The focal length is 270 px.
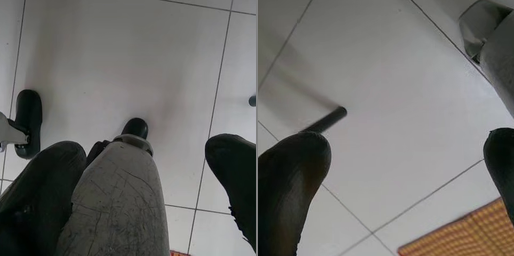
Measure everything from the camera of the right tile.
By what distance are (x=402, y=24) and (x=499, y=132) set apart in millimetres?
459

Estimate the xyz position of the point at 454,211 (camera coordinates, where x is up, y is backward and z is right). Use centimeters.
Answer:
(-20.1, -63.7, 16.5)

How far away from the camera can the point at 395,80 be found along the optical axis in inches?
21.74

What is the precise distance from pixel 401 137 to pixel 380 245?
0.360 meters

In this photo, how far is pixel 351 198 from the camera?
28.26 inches

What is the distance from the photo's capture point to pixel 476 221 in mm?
647

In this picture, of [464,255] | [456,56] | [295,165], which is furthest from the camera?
[464,255]

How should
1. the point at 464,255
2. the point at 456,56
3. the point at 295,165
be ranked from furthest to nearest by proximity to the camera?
the point at 464,255
the point at 456,56
the point at 295,165

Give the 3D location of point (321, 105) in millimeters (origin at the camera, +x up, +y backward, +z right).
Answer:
(52, -620, -152)

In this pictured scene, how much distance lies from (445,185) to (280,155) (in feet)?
1.921

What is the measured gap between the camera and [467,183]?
23.55 inches

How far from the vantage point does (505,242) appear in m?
0.638

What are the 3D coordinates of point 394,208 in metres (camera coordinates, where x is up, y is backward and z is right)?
(-0.210, -0.691, 0.022)

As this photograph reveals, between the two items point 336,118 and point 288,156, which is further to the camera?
point 336,118

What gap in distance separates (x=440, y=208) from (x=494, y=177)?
585mm

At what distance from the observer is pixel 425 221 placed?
0.672 metres

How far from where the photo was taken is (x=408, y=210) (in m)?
0.677

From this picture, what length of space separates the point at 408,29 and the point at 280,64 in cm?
31.4

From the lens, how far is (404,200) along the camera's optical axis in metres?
0.672

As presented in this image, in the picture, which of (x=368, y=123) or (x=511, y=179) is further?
(x=368, y=123)

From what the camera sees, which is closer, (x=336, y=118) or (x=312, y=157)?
(x=312, y=157)

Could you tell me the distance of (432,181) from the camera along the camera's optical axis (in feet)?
2.056

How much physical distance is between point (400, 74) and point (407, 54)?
0.043m
